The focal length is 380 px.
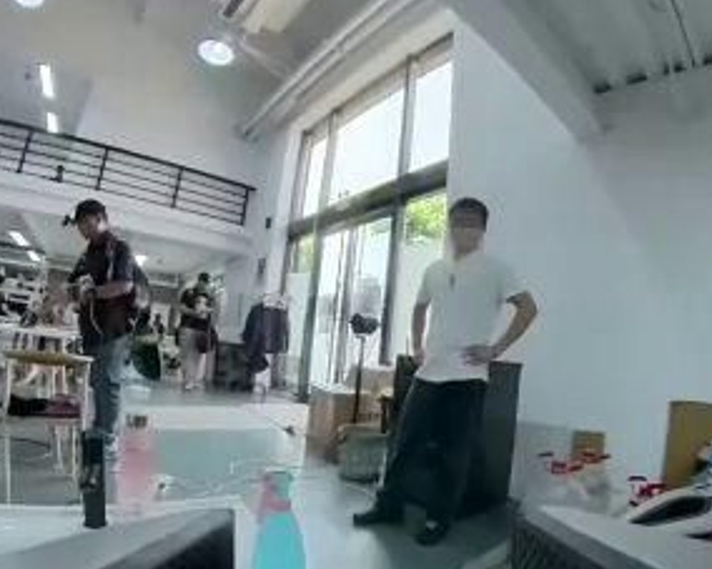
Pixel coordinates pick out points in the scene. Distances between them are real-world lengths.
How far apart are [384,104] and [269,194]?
2.734 m

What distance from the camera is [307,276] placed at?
579.0cm

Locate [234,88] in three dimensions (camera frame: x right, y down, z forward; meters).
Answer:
(-2.465, -3.976, 7.265)

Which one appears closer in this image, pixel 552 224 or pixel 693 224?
pixel 693 224

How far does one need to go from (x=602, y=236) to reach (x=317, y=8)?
17.053 ft

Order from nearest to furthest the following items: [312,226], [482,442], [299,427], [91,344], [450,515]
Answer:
[450,515] < [482,442] < [91,344] < [299,427] < [312,226]

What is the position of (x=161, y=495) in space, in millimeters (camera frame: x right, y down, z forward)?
(-1048, 1084, 1720)

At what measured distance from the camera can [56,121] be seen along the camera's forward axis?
5.535m

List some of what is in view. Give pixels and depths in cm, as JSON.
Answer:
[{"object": "spray bottle", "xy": [277, 545], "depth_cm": 46.0}]

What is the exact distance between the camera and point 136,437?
619 mm

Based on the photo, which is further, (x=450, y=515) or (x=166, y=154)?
(x=166, y=154)

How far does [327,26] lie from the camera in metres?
5.395

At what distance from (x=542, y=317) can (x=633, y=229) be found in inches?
32.54

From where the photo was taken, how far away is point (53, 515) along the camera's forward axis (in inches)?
21.65

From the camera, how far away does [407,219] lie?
430.0cm

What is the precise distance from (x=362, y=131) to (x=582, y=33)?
152.35 inches

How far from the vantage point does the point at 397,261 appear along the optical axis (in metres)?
4.263

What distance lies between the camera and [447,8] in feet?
13.090
